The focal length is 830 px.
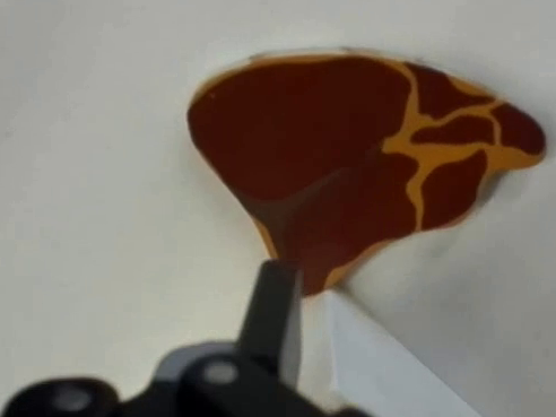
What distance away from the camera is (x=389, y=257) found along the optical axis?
0.236 meters

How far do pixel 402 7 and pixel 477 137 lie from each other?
0.128 ft

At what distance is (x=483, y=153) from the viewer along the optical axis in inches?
8.39

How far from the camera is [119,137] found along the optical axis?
0.745 feet

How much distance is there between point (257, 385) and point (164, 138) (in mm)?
124

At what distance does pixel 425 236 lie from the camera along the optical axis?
0.233m

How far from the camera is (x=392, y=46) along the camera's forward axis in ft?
0.708

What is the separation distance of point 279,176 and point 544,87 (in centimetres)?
7.6

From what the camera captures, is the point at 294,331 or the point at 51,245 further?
the point at 51,245

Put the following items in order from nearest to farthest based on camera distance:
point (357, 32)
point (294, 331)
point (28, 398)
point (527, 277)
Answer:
1. point (28, 398)
2. point (294, 331)
3. point (357, 32)
4. point (527, 277)

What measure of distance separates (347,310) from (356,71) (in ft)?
0.226

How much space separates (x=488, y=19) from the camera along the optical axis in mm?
213

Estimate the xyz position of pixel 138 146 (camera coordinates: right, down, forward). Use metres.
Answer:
(-0.037, -0.017, 0.228)

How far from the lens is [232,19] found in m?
0.215

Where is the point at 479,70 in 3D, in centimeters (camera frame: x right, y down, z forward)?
(5.4, -3.7, 21.7)

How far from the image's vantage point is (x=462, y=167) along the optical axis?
0.704 ft

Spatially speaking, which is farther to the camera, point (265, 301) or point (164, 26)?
point (164, 26)

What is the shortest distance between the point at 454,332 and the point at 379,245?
4.2 cm

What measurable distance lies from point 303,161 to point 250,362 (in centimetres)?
9.9

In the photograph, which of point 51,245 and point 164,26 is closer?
point 164,26

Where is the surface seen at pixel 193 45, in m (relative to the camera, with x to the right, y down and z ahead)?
(-0.021, -0.042, 0.218)

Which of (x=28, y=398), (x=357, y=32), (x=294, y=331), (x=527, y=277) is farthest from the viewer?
(x=527, y=277)

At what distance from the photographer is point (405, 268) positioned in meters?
0.237
